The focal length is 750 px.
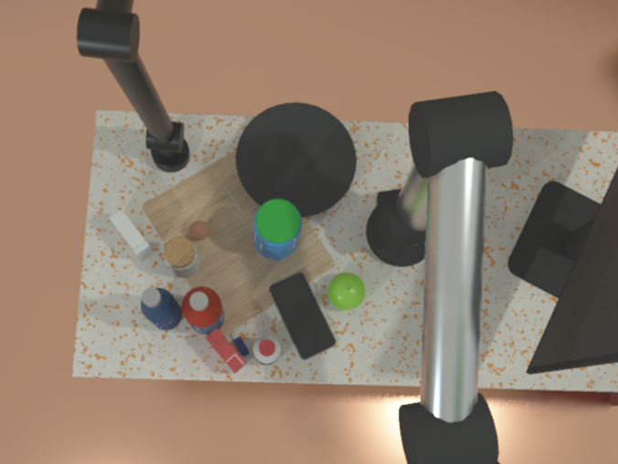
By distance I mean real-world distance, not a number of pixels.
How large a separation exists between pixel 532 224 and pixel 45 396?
1.470 m

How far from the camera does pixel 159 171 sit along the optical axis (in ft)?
4.945

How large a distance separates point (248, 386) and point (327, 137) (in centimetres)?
97.3

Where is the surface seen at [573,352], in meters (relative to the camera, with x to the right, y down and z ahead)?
(0.402, 0.183, 1.154)

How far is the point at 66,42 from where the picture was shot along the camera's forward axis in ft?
8.016

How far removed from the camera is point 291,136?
1540mm

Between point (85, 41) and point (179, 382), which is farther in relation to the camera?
point (179, 382)

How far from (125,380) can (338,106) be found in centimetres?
109.2

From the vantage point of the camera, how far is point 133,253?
4.806ft

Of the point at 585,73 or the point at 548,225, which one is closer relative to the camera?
the point at 548,225

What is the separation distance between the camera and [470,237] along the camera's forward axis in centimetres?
104.1

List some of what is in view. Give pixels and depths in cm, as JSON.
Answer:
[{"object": "bottle", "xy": [202, 309], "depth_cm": 124.6}, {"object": "jar", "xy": [277, 229], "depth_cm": 133.9}]

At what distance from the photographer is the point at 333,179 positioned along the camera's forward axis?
1.520 m

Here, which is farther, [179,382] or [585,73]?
[585,73]

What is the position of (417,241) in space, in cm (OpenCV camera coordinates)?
(19.4, 1.7, 135.8)

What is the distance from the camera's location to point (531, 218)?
153.0 centimetres

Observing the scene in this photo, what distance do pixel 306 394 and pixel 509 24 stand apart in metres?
1.414

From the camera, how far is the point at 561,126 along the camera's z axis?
8.199 ft
